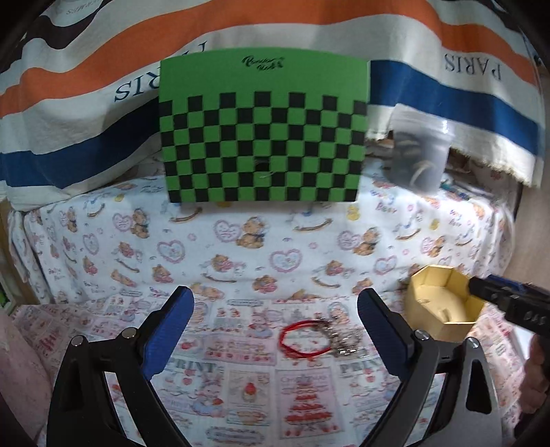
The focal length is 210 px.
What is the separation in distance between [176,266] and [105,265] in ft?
0.40

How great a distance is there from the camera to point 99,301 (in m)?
0.23

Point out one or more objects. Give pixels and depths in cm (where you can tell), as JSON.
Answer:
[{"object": "green checkered box", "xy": [263, 127], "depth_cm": 14.9}, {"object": "red cord bracelet", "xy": [303, 339]}, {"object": "striped cloth", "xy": [474, 69]}]

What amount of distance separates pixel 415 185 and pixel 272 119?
7.93 inches

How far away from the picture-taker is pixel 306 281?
25.4 cm

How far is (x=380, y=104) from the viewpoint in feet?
0.65

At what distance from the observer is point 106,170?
0.22m

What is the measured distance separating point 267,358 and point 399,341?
158 mm

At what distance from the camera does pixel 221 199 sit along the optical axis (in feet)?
0.58

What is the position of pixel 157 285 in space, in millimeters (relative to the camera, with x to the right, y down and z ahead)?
(-156, 75, 246)

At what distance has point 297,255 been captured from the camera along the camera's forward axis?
0.768ft

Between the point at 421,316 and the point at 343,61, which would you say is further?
the point at 421,316

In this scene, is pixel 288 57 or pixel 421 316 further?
pixel 421 316

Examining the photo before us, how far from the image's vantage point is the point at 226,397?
0.14 meters

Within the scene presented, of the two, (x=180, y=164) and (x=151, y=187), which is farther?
(x=151, y=187)

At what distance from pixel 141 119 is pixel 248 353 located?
0.30 meters

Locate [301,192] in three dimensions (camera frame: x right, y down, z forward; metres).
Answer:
(0.024, -0.032, 0.178)

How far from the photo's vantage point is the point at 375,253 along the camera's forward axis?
23.7cm
